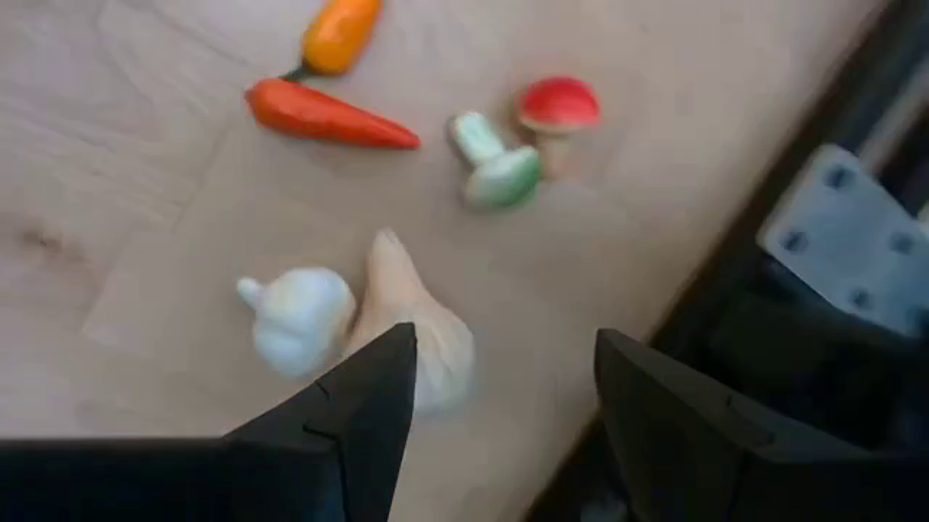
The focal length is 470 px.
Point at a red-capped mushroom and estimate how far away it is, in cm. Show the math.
Location: (559, 108)
Opposite edges: (537, 133), (598, 103)
Span in the image = √((598 - 537)² + (133 - 103)²) = 68 px
Physical span ≈ 2.1 cm
Depth = focal length × physical span / span in the image = 470 × 2.1 / 68 = 14.5 cm
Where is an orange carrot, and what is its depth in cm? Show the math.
Location: (292, 108)
Opposite edges: (247, 93), (413, 148)
Span in the image = √((413 - 247)² + (148 - 93)²) = 175 px
Physical span ≈ 5.2 cm
Depth = focal length × physical span / span in the image = 470 × 5.2 / 175 = 14.0 cm
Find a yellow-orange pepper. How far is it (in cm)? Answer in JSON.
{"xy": [337, 36], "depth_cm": 14.0}
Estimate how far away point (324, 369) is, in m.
0.145
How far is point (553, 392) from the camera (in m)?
0.201
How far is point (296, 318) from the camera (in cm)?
14.2
